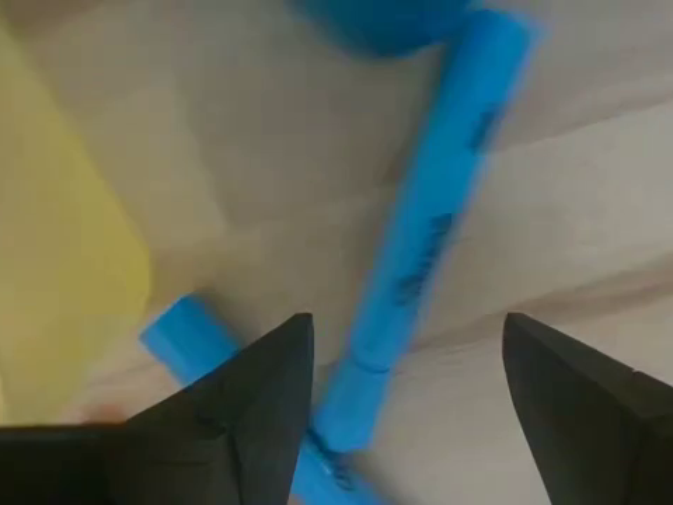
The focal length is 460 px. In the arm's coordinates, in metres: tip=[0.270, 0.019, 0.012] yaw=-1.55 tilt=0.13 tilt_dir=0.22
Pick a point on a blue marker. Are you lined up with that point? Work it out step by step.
Blue marker: pixel (422, 253)
Going straight down, the gripper lands at: (410, 313)
Error right in the picture: about 0.003 m
Error up in the picture: about 0.017 m
Picture right, in the arm's axes = (cos(yaw), sin(yaw)) = (cos(-1.55), sin(-1.55)) = (0.021, -1.000)
Picture up, in the arm's axes = (-sin(yaw), cos(yaw)) = (1.000, 0.021)
Move = error right * picture right + error up * picture up = 0.003 * (0.021, -1.000) + 0.017 * (1.000, 0.021) = (0.017, -0.003) m
Goal = tip + move = (0.270, 0.019) + (0.017, -0.003) = (0.287, 0.016) m
Length of the move = sqrt(0.017^2 + (-0.003)^2) = 0.017 m
Lined up (within 0.02 m)? 0.017 < 0.02, so yes
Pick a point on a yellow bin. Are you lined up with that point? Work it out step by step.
Yellow bin: pixel (23, 239)
Going straight down, the gripper lands at: (410, 313)
Error right in the picture: about -0.115 m
Error up in the picture: about 0.016 m
Picture right, in the arm's axes = (cos(yaw), sin(yaw)) = (cos(-1.55), sin(-1.55)) = (0.021, -1.000)
Picture up, in the arm's axes = (-sin(yaw), cos(yaw)) = (1.000, 0.021)
Move = error right * picture right + error up * picture up = -0.115 * (0.021, -1.000) + 0.016 * (1.000, 0.021) = (0.014, 0.115) m
Goal = tip + move = (0.270, 0.019) + (0.014, 0.115) = (0.284, 0.134) m
Length of the move = sqrt(0.014^2 + 0.115^2) = 0.116 m
Lined up (within 0.02 m)? 0.116 >= 0.02, so no
